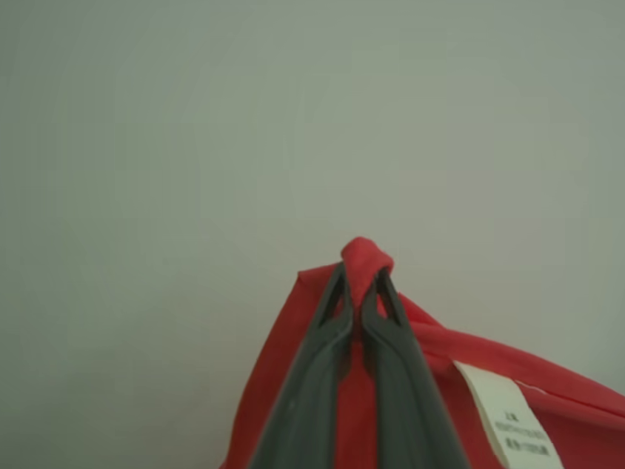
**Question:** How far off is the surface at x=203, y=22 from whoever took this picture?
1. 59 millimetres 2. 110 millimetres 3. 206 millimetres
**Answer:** 3. 206 millimetres

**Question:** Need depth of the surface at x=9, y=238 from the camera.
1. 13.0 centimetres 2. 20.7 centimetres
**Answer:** 2. 20.7 centimetres

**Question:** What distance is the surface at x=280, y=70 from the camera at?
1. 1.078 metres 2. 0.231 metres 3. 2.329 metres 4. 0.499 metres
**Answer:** 2. 0.231 metres

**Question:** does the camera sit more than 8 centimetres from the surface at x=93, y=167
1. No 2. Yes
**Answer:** 2. Yes

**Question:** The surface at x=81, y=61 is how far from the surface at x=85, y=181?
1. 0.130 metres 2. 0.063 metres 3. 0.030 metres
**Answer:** 2. 0.063 metres

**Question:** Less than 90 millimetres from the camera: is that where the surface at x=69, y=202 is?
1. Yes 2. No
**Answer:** 2. No

